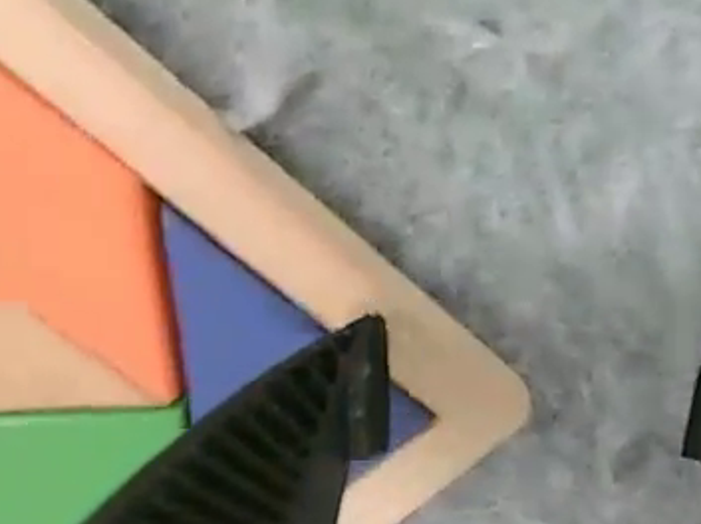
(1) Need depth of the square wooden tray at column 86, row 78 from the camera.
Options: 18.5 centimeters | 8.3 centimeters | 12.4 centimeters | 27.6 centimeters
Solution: 12.4 centimeters
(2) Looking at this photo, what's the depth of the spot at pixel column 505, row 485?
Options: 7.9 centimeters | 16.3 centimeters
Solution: 16.3 centimeters
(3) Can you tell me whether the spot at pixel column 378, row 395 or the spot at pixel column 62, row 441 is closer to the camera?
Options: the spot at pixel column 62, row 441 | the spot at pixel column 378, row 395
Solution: the spot at pixel column 378, row 395
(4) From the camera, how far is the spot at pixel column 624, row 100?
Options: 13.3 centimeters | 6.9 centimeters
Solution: 13.3 centimeters
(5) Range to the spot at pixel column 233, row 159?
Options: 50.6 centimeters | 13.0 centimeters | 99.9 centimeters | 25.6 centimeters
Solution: 13.0 centimeters
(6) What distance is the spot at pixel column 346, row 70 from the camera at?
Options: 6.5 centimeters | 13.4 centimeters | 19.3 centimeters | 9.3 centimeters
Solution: 13.4 centimeters
